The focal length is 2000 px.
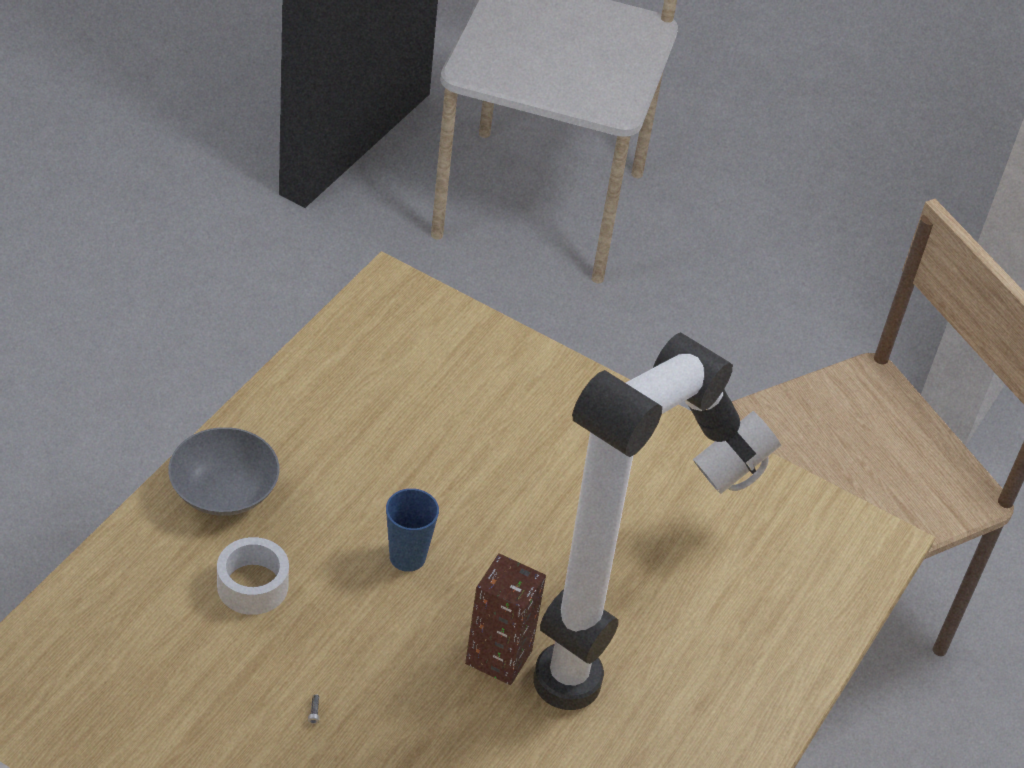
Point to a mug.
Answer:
[730,464]

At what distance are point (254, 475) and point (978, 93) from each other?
277.5 centimetres

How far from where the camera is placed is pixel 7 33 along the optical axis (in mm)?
4889

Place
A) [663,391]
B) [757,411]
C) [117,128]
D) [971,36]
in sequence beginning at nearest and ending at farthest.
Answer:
[663,391] → [757,411] → [117,128] → [971,36]

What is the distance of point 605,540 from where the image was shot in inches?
99.39

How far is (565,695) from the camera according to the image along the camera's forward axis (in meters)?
2.761

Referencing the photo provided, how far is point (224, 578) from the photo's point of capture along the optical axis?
2820mm

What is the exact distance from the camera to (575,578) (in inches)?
102.23

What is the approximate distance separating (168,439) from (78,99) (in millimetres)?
1089

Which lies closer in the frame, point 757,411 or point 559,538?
point 559,538

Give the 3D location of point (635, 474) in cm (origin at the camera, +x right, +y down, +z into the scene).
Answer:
(19.0, 13.9, 308.9)

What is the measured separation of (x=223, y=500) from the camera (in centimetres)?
296.9

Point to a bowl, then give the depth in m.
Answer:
[223, 470], 3.008 m

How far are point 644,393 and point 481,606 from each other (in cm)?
47.0

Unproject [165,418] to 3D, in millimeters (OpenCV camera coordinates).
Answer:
(-711, 71, 4111)

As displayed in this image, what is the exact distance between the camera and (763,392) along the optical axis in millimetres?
3693

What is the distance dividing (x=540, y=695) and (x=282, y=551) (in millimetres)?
422

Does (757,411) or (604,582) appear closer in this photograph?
(604,582)

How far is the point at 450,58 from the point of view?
167.77 inches
